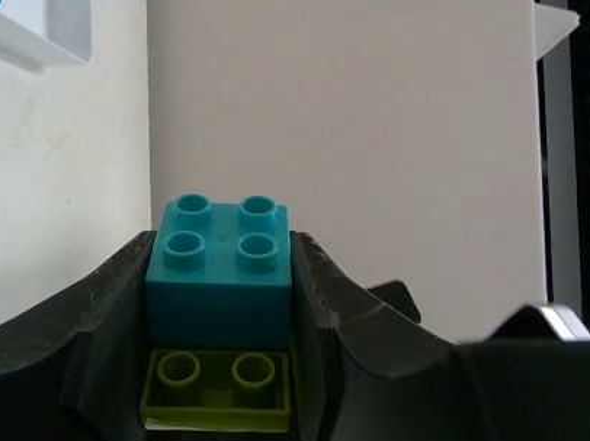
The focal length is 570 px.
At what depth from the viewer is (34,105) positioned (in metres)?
0.418

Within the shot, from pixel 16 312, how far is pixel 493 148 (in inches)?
26.17

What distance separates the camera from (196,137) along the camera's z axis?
800 millimetres

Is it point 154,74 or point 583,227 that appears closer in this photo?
point 154,74

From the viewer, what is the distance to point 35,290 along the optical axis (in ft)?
1.383

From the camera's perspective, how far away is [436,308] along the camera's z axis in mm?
827

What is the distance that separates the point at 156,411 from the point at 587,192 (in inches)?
177.91

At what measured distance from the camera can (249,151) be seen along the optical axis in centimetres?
80.4

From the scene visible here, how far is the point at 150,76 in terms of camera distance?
0.794m

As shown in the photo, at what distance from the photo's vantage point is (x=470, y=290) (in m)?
0.830

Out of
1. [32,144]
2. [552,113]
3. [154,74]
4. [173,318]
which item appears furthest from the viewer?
[552,113]

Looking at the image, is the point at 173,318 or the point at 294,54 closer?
the point at 173,318

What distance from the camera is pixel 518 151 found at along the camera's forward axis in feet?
2.704

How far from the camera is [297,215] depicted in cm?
81.2

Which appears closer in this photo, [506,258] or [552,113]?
[506,258]

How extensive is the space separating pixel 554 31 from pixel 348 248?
3.541 ft

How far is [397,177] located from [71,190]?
47.4 centimetres

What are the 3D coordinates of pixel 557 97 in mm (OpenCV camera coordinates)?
(1865, -879, 4116)

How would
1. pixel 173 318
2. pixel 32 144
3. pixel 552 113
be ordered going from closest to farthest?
pixel 173 318
pixel 32 144
pixel 552 113

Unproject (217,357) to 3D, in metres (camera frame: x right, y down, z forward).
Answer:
(-0.017, 0.030, 0.124)

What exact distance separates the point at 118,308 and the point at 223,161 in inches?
28.31

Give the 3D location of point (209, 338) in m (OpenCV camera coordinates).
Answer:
(-0.019, 0.026, 0.125)

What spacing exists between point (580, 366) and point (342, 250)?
0.786 metres
